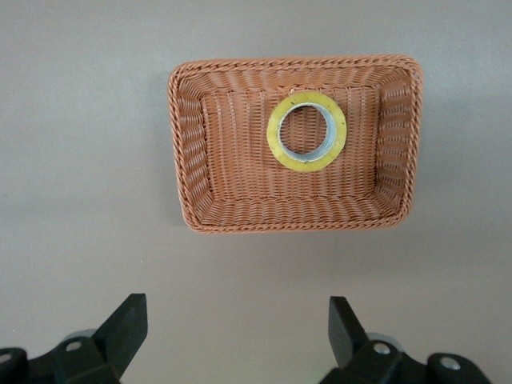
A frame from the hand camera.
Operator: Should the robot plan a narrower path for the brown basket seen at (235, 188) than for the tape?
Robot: no
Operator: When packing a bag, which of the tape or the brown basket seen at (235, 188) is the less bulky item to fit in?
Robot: the tape
